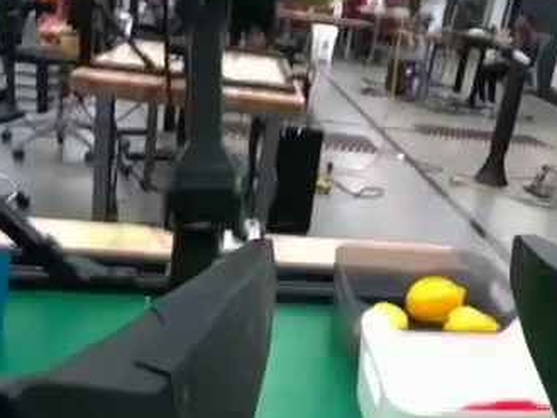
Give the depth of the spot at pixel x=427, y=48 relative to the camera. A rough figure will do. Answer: Maybe 535 centimetres.
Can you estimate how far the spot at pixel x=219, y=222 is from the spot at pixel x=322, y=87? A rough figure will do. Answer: Looks like 526 centimetres.
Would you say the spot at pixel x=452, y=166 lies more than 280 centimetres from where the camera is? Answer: Yes
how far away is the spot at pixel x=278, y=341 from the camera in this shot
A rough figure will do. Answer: I'd say 61 centimetres.
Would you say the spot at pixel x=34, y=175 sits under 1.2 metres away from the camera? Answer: No
